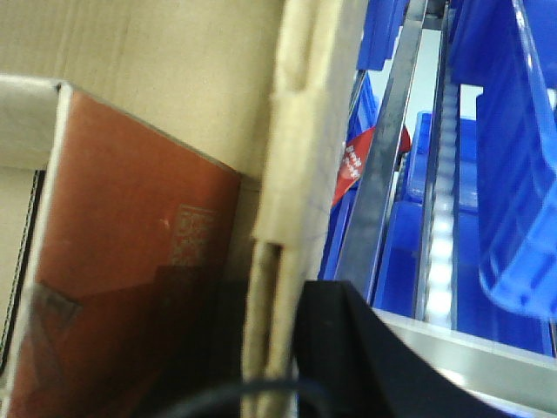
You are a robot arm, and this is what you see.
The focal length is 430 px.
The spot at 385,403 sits 6.2 centimeters from the camera.
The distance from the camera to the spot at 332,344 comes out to 8.4 centimeters.
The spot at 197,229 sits 15.6 centimeters from the camera.
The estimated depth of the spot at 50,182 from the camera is 8.7 centimeters.
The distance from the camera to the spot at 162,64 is 27.8 centimeters.
